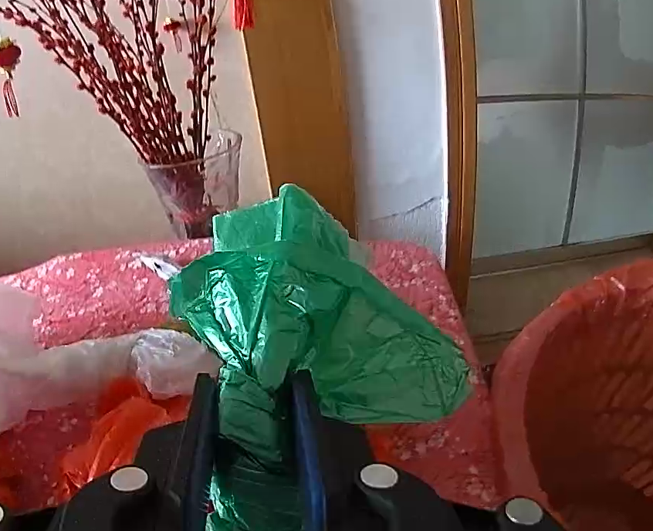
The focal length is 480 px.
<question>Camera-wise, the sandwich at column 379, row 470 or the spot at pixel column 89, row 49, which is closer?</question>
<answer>Not in the image</answer>
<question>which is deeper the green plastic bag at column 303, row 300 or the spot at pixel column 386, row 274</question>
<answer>spot at pixel column 386, row 274</answer>
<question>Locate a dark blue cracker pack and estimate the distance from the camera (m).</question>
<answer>Not in view</answer>
